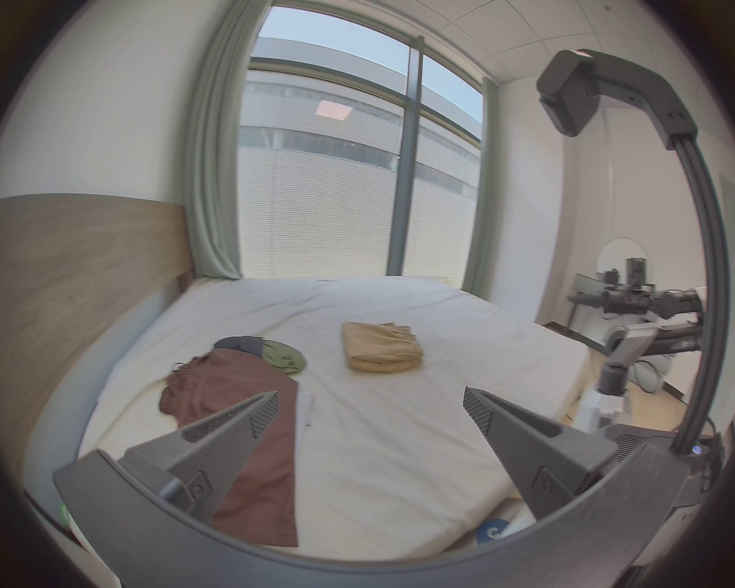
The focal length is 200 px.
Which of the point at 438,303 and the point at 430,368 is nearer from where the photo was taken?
the point at 430,368

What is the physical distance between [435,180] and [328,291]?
4.913 ft

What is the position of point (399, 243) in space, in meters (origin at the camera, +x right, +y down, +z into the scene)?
(0.280, -0.459, 1.718)

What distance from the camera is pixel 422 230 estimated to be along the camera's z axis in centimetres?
181.1

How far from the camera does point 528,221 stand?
5.152 feet

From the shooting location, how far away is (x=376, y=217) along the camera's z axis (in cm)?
166.1

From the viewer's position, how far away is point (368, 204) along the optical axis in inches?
62.60

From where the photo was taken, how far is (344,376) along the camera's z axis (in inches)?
20.26

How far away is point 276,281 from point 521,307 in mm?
2262

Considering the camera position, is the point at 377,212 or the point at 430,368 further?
the point at 377,212

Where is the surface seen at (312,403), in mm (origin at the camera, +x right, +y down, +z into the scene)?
(-126, 249, 413)

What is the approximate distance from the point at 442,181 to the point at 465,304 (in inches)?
51.68

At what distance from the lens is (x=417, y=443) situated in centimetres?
33.5

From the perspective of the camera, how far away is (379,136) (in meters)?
1.416

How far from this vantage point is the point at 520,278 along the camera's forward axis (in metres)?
1.730

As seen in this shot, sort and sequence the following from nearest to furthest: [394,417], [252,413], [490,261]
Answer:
[252,413], [394,417], [490,261]

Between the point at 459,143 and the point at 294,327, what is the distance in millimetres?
2388

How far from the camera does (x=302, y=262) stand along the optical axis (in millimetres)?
1497

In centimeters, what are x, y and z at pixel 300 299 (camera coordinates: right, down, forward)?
(-33.8, 2.5, 97.1)

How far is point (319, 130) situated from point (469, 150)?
5.473ft

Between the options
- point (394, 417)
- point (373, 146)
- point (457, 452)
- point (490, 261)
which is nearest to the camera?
point (457, 452)

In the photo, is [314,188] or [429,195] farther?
[429,195]

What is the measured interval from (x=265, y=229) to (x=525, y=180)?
2.449m
